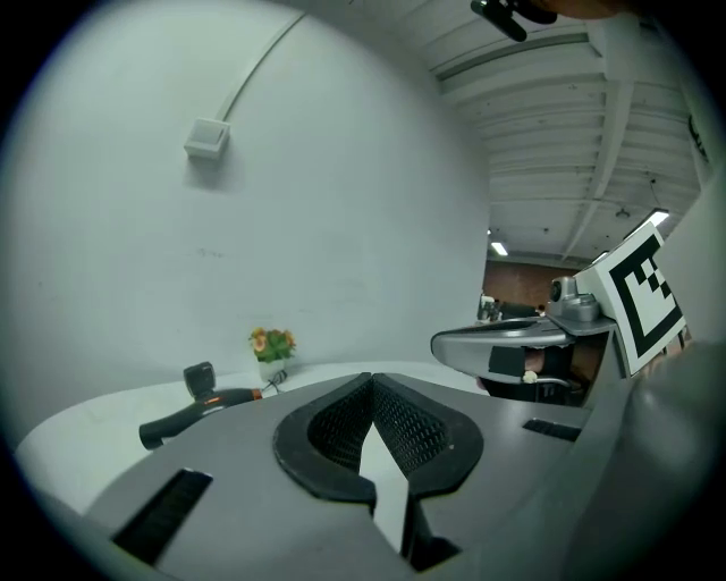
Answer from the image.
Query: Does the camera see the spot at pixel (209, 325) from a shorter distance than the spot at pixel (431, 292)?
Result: Yes
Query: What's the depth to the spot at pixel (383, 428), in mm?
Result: About 89 mm
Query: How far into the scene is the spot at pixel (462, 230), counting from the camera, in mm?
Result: About 1009 mm
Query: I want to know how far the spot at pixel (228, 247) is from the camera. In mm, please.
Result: About 331 mm
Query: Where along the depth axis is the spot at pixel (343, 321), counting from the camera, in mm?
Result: About 557 mm
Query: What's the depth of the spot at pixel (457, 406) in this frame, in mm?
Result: About 64 mm
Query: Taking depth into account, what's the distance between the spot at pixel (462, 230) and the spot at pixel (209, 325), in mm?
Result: About 1308 mm
